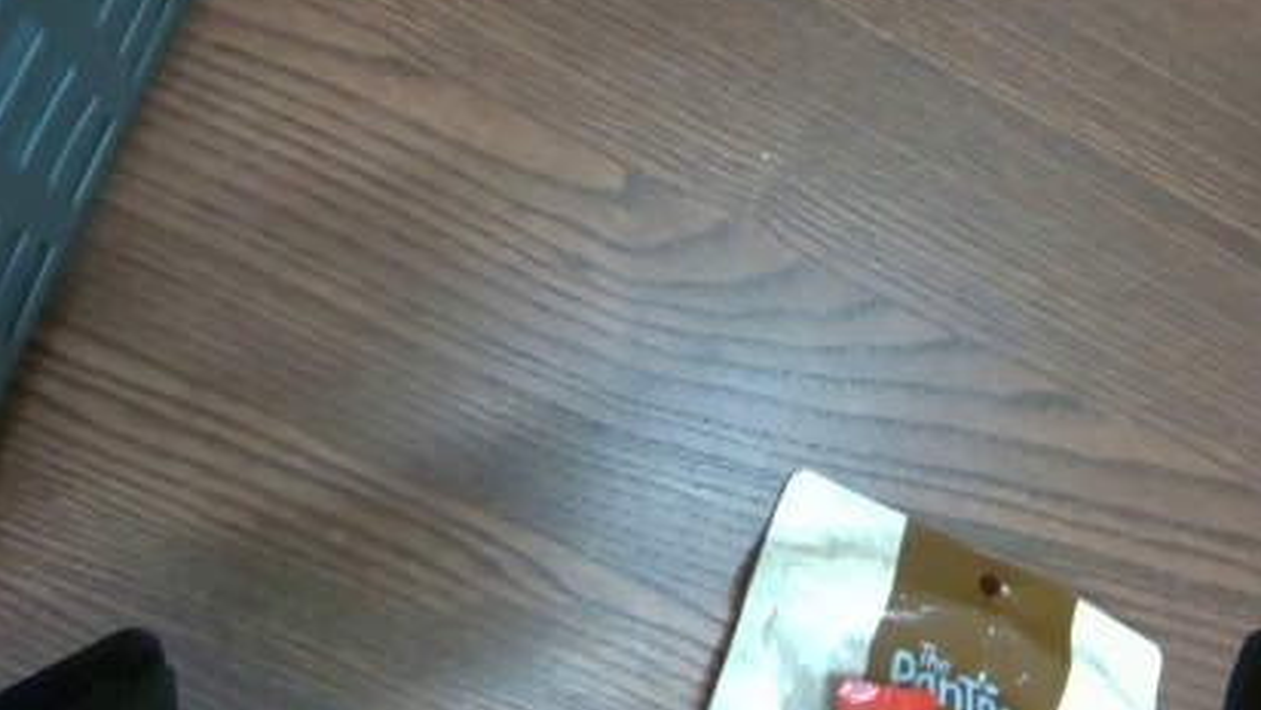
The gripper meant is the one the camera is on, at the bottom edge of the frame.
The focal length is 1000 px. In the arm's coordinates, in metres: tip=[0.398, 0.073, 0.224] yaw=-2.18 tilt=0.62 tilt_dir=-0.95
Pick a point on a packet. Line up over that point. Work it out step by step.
Packet: pixel (879, 604)
Spot straight below the gripper: (512, 527)
Error right in the image ≈ 0.118 m
Error up in the image ≈ -0.025 m
Image right, in the arm's axes = (cos(yaw), sin(yaw)) = (cos(-2.18), sin(-2.18)) = (-0.572, -0.820)
Image up, in the arm's axes = (-sin(yaw), cos(yaw)) = (0.820, -0.572)
Move = error right × image right + error up × image up = 0.118 × (-0.572, -0.820) + (-0.025) × (0.820, -0.572) = (-0.088, -0.082) m
Target = tip + move = (0.398, 0.073) + (-0.088, -0.082) = (0.310, -0.009) m
Length of the move = √((-0.088)² + (-0.082)²) = 0.120 m
Already lined up (within 0.02 m)? 0.120 ≥ 0.02, so no
